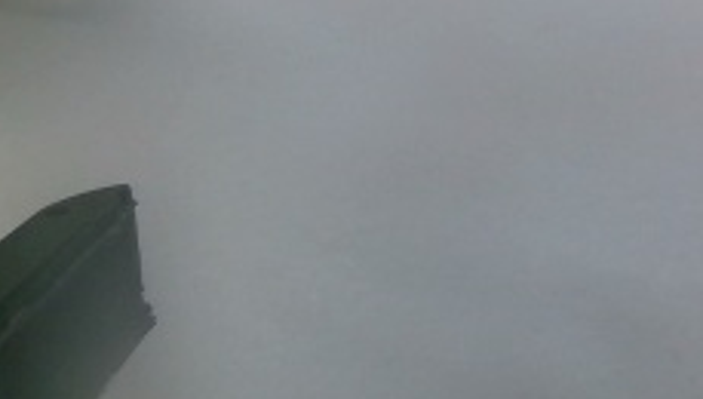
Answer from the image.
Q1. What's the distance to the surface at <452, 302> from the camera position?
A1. approximately 19 cm

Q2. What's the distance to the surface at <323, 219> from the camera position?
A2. approximately 21 cm

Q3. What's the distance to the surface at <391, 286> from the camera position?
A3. approximately 19 cm

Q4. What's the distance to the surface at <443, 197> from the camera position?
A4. approximately 22 cm

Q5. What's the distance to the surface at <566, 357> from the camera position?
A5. approximately 17 cm

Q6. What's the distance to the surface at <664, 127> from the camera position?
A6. approximately 23 cm

